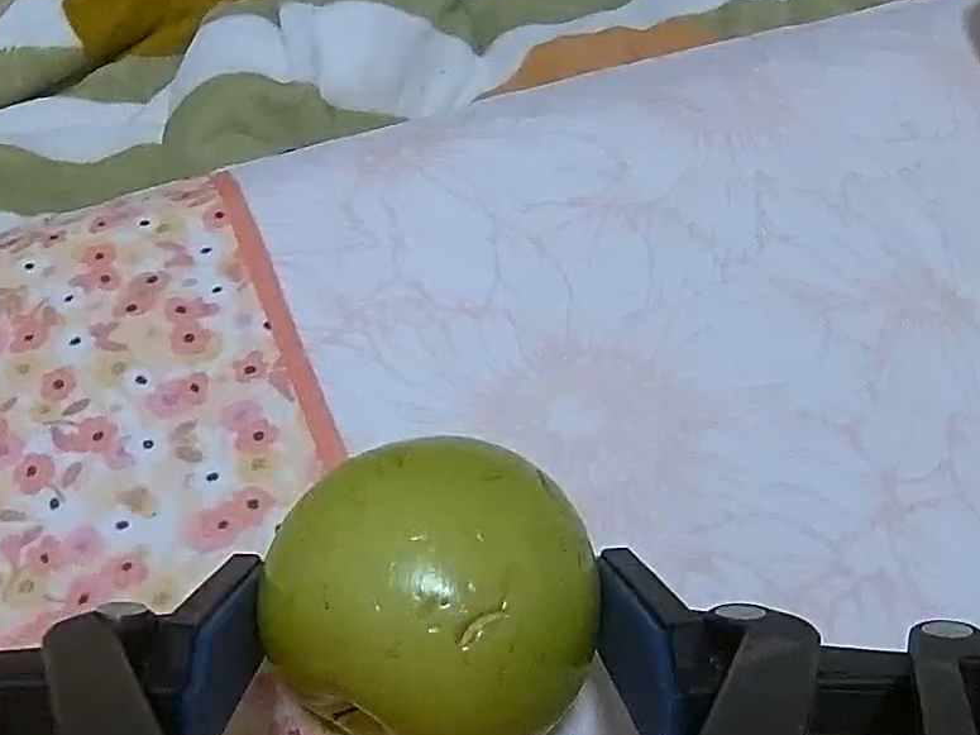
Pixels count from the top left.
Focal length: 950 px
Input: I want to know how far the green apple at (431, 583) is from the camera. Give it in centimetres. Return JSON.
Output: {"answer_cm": 12.4}
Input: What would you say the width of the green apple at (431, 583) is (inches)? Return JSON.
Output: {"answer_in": 1.9}
